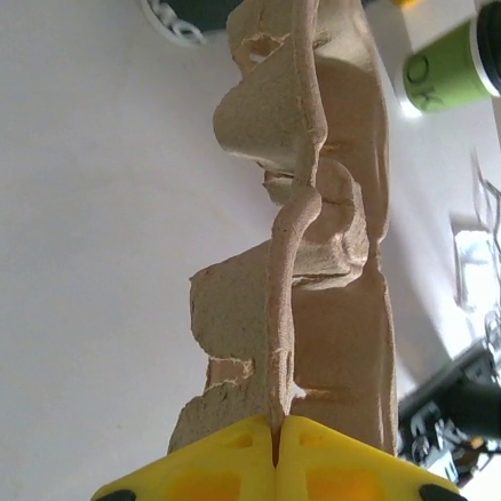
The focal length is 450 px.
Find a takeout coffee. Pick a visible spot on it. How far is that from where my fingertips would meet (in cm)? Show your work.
Where the fingertips would meet: pixel (277, 441), depth ≈ 9.4 cm
Takeout coffee: pixel (452, 80), depth ≈ 44.6 cm
Forward = object depth − fingertip depth = 44.6 − 9.4 = 35.2 cm
Right of the fingertips ≈ 18.1 cm
Down from the fingertips ≈ -22.8 cm
Total distance = √(forward² + right² + down²) = √(35.2² + 18.1² + (-22.8)²) = 45.7 cm
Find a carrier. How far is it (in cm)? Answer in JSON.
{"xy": [332, 276], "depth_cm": 15.3}
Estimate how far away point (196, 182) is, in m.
0.333
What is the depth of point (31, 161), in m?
0.264
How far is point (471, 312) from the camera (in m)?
0.576
